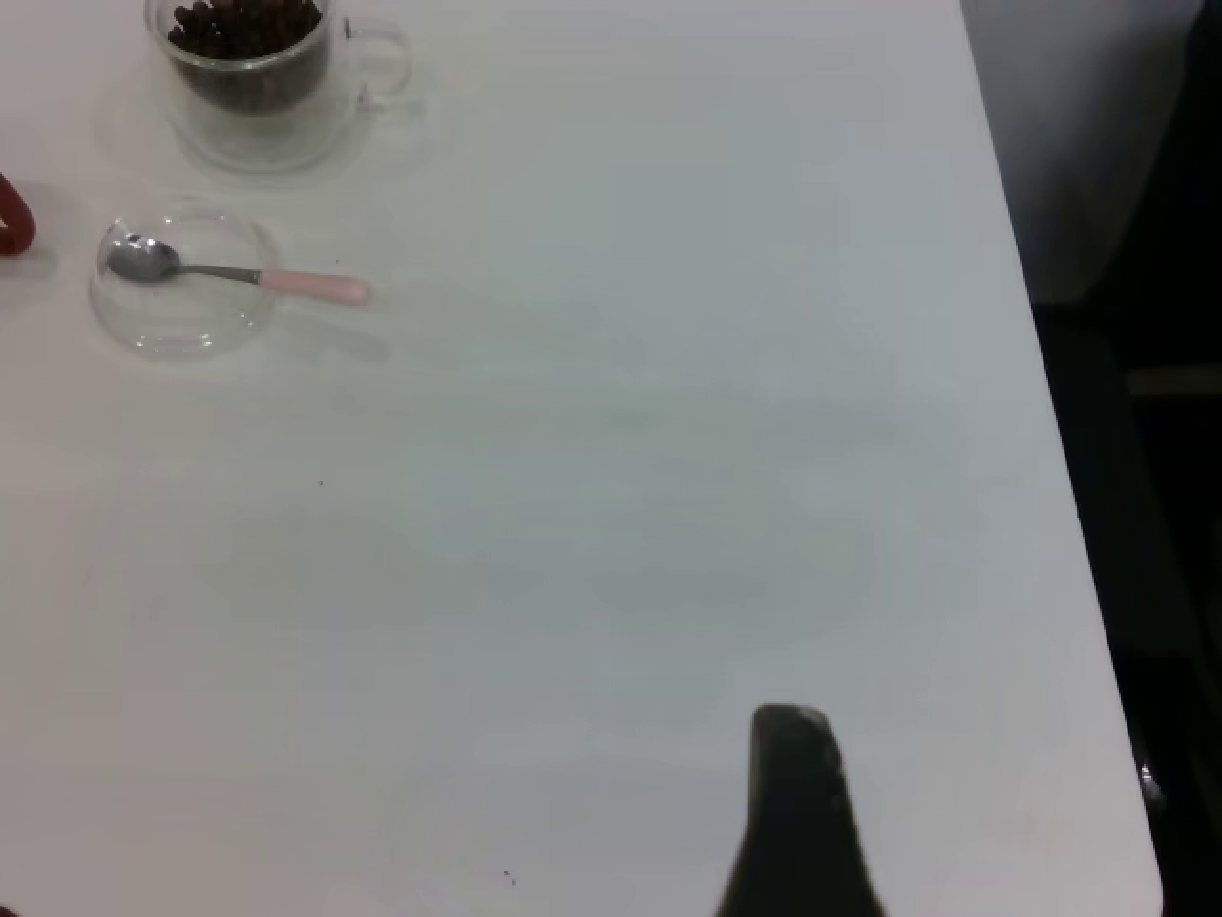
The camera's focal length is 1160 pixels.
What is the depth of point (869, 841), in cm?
45.0
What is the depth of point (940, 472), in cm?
53.0
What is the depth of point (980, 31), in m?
0.857
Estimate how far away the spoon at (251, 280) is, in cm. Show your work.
Real span ≈ 12.3 cm
Endpoints: (112, 253), (363, 303)
Span in the image = √((363 − 112)² + (303 − 253)²) = 256 px
Depth = focal length × real span ÷ span in the image = 1160 × 12.3 ÷ 256 = 55.7 cm
